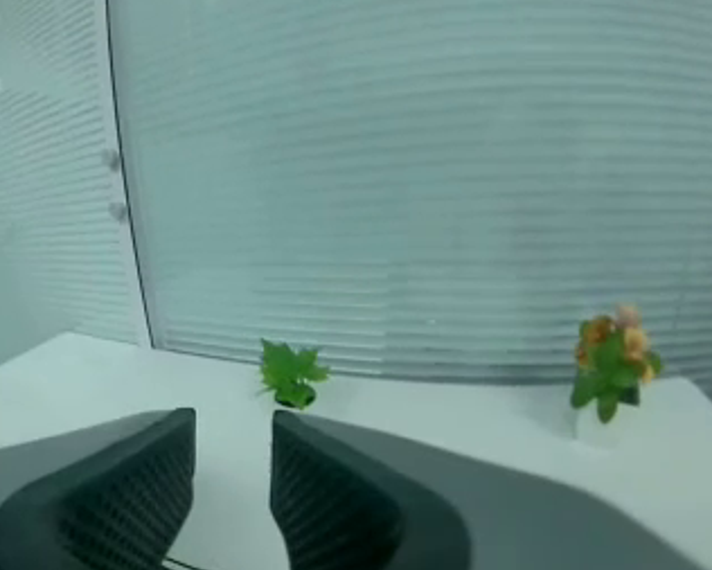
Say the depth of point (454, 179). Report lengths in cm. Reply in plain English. Relative to the camera, point (454, 179) sits at a depth of 49.6 cm.
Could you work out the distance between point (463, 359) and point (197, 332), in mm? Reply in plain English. Point (197, 332) lies at a distance from point (463, 359) of about 475 mm.
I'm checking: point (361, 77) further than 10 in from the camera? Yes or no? yes
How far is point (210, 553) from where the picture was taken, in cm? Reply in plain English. The camera sees point (210, 553) at a depth of 26.2 cm.
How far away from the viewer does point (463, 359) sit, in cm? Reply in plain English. The range from the camera to point (463, 359) is 58.1 cm.
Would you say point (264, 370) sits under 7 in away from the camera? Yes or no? no
